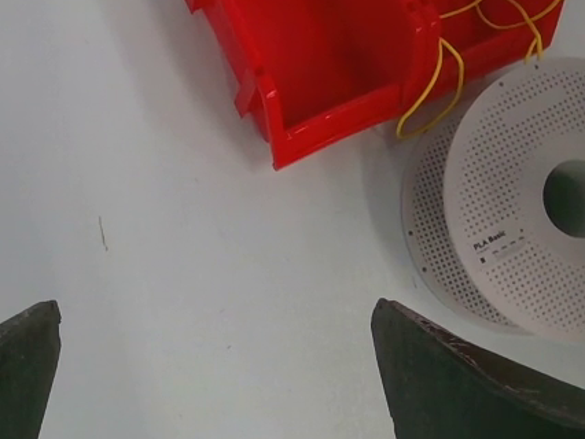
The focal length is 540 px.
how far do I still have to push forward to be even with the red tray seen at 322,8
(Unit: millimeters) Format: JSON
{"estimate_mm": 330}
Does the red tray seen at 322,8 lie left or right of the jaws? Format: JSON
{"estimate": "right"}
